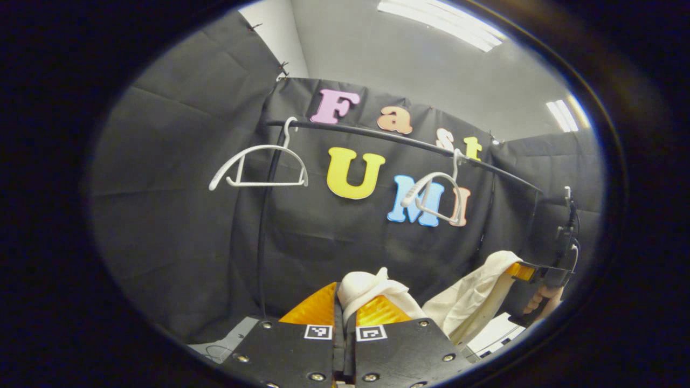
**What's the depth to pixel (x=405, y=83)?
A: 20.1cm B: 190.1cm C: 42.5cm D: 89.9cm**
B

**depth from camera for pixel (x=328, y=82)
A: 56.9cm B: 163.6cm C: 33.6cm D: 96.5cm**
D

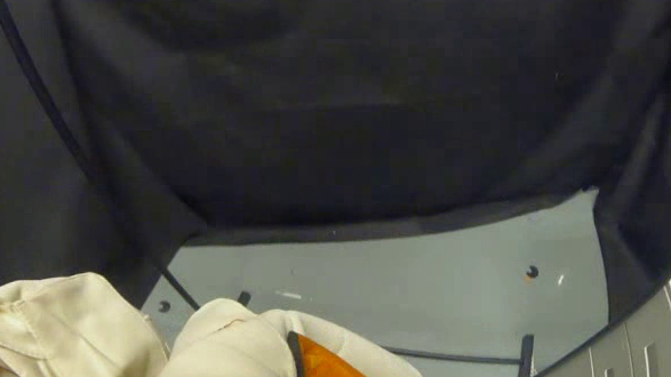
**What's the depth to pixel (x=100, y=168)?
A: 46.2cm B: 65.6cm C: 32.5cm D: 93.3cm**
D

**depth from camera for pixel (x=497, y=314)
A: 92.1cm B: 62.5cm**
A

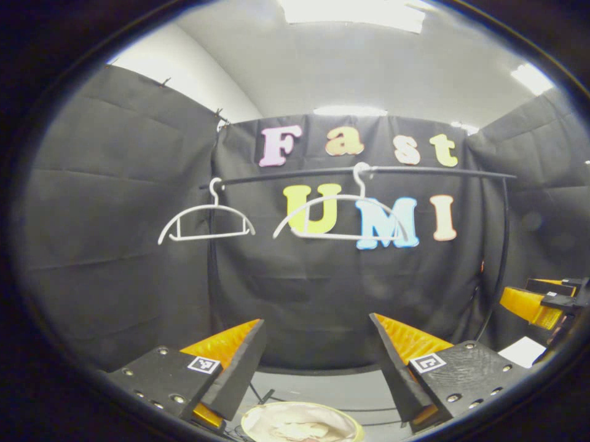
**What's the depth to pixel (x=287, y=271)?
A: 194.5cm B: 104.1cm**
B

**depth from camera for pixel (x=212, y=293)
A: 997.1cm B: 109.0cm C: 228.0cm D: 476.8cm**
B

